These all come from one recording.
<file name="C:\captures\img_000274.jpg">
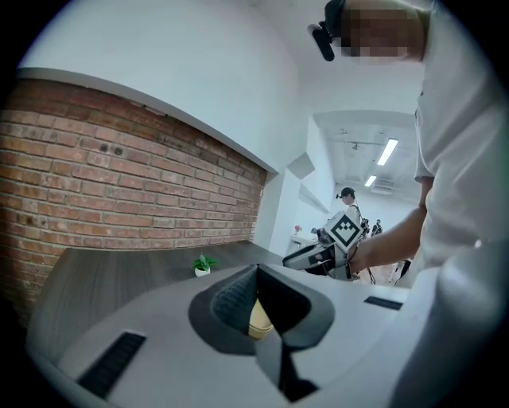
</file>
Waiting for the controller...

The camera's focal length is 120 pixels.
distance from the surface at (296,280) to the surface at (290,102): 1.527m
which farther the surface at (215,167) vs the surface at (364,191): the surface at (364,191)
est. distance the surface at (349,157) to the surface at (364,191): 2.613m
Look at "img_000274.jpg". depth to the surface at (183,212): 0.618m
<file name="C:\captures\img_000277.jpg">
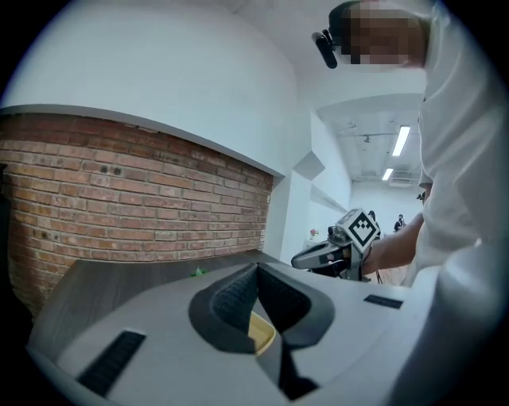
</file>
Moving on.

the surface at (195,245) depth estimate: 0.666m
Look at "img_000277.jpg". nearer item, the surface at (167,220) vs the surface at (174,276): the surface at (174,276)
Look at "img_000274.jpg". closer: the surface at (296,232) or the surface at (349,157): the surface at (296,232)
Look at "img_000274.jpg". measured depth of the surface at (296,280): 0.075m
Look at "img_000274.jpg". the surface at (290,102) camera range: 1.019m
